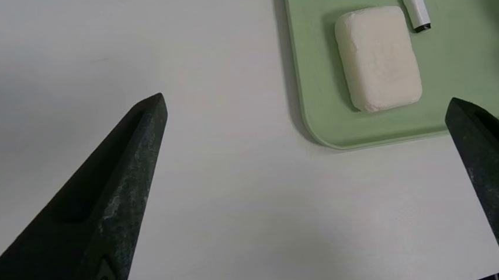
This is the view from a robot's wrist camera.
Ignore everything else; how wide is the white soap bar?
Answer: It's about 0.061 m across.
what depth is the white soap bar at
Answer: Depth: 0.309 m.
